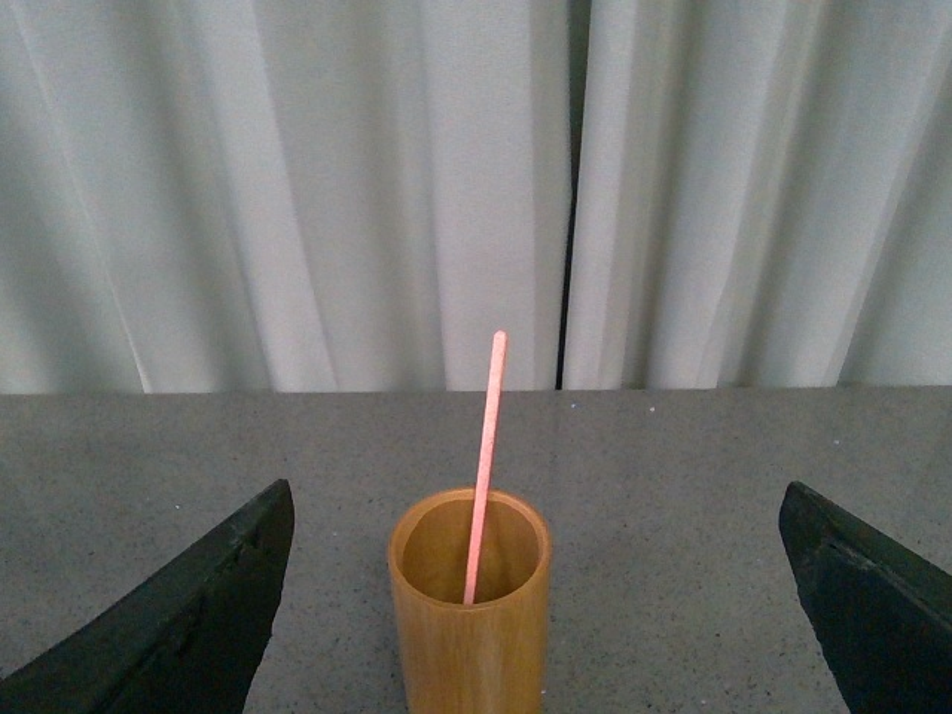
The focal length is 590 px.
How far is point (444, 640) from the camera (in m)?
0.274
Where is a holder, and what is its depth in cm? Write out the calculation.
Position in the image: (469, 610)
Opposite edges: (394, 600), (546, 600)
Size in pixels = 546 − 394 = 152 px
True size ≈ 7.3 cm
Depth = focal length × true size ÷ size in pixels = 590 × 7.3 ÷ 152 = 28.3 cm
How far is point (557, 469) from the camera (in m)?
0.547
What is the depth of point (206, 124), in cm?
53.6
